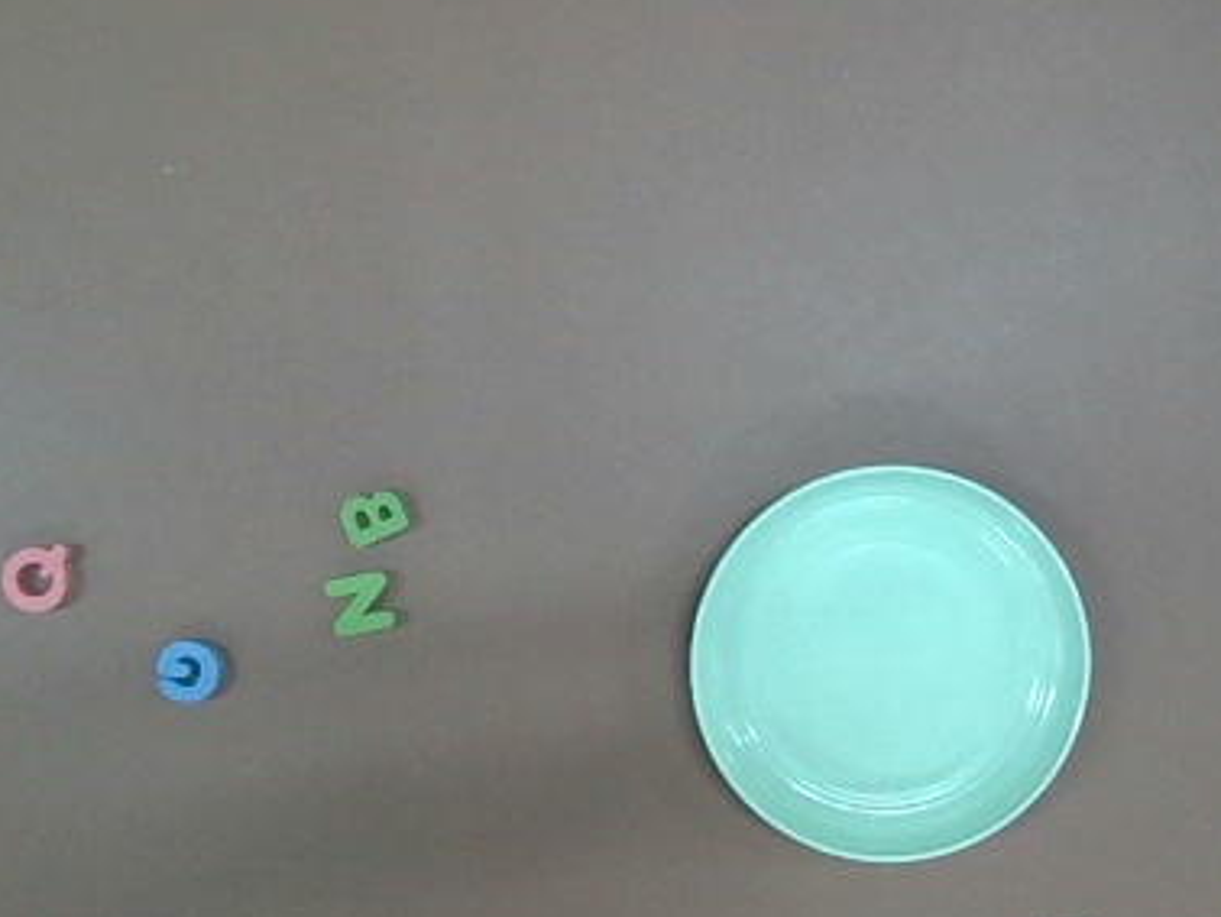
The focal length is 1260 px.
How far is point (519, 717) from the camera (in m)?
0.643
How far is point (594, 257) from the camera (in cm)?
63.1
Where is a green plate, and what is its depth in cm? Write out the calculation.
Pixel: (892, 630)
Edges: (691, 664), (1089, 664)
Span in pixels = 1089 - 691 = 398 px
Actual span ≈ 19.8 cm
Distance = focal length · actual span / span in pixels = 1260 · 19.8 / 398 = 62.7 cm
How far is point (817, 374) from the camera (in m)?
0.636
